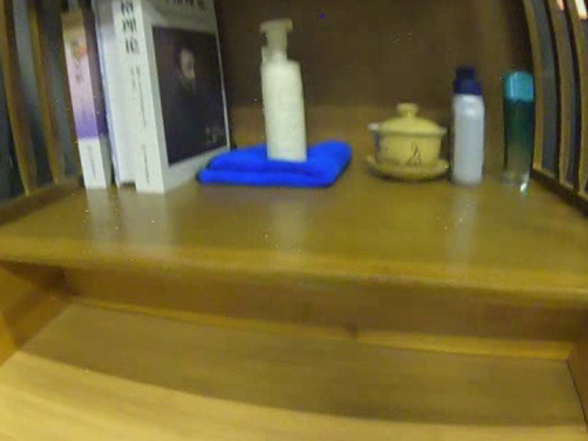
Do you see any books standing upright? Yes, on the left.
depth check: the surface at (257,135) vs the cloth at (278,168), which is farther the surface at (257,135)
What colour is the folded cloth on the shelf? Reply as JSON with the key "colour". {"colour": "blue"}
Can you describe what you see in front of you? I see a wooden shelf with slatted sides and another wooden surface below it. Some books stand upright on the left, and a white pump bottle rests on a folded blue cloth near the middle. On the right are a yellowish lidded cup on a saucer and two more bottles.
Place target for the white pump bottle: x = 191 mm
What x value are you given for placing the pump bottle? 191 mm
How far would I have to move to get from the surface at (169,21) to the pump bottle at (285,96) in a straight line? 15.1cm
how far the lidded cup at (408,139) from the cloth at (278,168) 13.6cm
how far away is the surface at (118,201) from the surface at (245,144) 22.4cm
